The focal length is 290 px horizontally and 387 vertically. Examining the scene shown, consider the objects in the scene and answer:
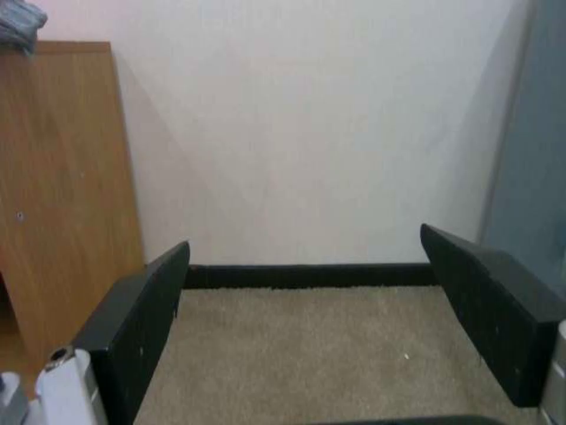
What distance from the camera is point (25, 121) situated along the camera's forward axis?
368 mm

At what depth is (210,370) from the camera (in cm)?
56.9

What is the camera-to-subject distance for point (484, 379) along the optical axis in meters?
0.549

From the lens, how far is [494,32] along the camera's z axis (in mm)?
582

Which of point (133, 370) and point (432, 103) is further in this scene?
point (432, 103)

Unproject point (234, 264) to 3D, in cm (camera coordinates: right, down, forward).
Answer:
(-12.4, 9.7, 73.2)

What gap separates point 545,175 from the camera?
519 millimetres

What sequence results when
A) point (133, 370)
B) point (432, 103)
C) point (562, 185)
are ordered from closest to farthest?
point (133, 370) < point (562, 185) < point (432, 103)

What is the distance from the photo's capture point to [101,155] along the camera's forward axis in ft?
1.733

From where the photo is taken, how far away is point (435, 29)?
57.8 cm

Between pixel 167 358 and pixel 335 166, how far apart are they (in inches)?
18.89

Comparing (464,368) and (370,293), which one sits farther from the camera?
(370,293)

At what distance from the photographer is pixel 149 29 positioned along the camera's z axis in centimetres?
56.5

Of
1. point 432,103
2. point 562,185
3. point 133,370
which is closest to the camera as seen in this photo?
point 133,370

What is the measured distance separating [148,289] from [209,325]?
0.605 m

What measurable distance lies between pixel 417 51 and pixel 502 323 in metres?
0.620

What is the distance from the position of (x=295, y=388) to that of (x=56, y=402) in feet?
1.738

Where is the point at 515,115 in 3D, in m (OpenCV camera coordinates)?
(0.485, -0.153, 0.589)

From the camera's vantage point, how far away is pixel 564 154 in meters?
0.483

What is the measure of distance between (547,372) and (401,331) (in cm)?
62.8

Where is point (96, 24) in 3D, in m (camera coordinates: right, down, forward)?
(-0.368, -0.281, 0.559)

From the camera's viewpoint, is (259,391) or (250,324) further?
(250,324)

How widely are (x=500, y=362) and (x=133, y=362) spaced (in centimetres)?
10.6
